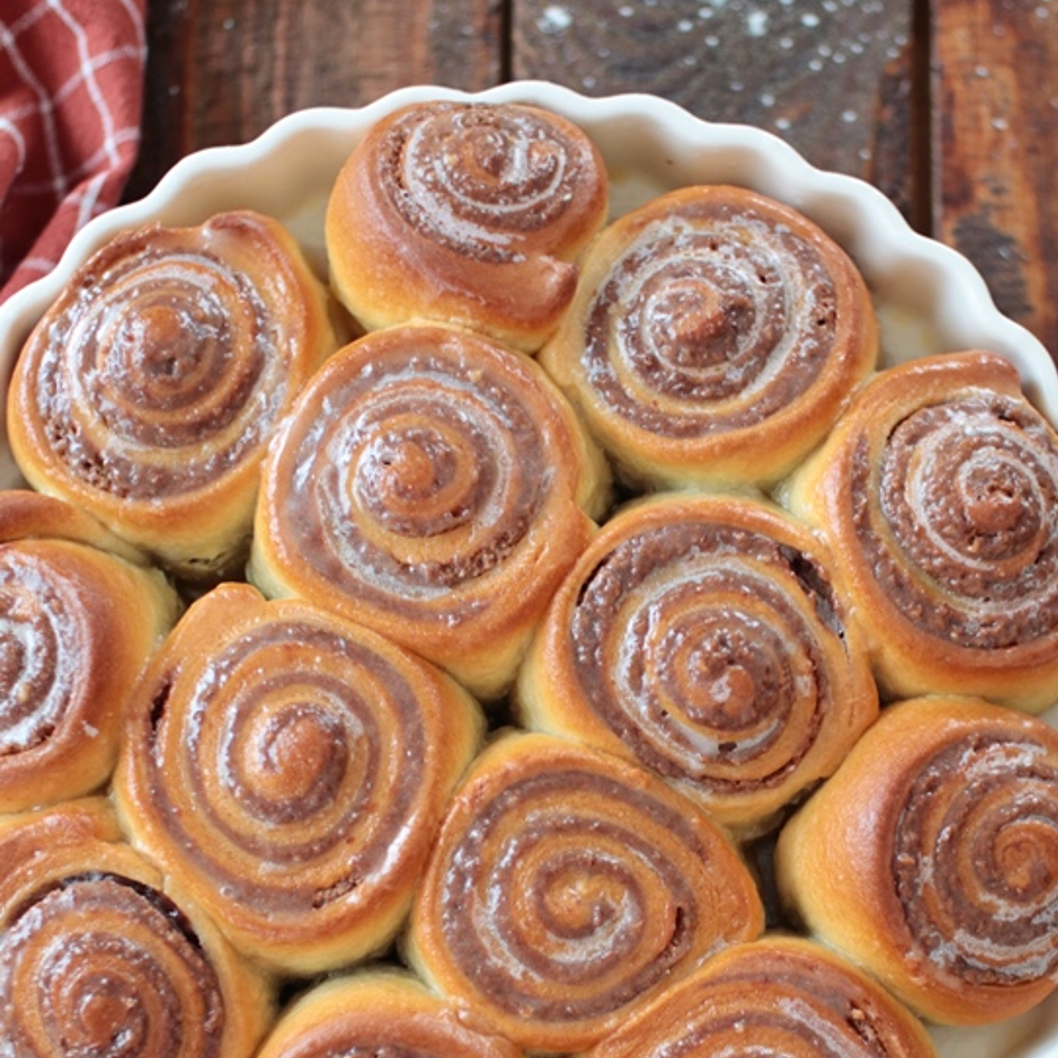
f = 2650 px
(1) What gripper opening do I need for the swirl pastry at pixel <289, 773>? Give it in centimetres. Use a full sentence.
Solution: A gripper closing on the swirl pastry at pixel <289, 773> needs an opening of about 7.8 centimeters.
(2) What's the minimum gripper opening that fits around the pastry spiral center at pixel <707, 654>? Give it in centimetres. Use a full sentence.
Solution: The real width of the pastry spiral center at pixel <707, 654> is roughly 6.1 centimeters.
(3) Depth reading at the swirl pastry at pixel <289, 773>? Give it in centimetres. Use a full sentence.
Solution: The swirl pastry at pixel <289, 773> has a depth from the camera of 55.7 centimeters.
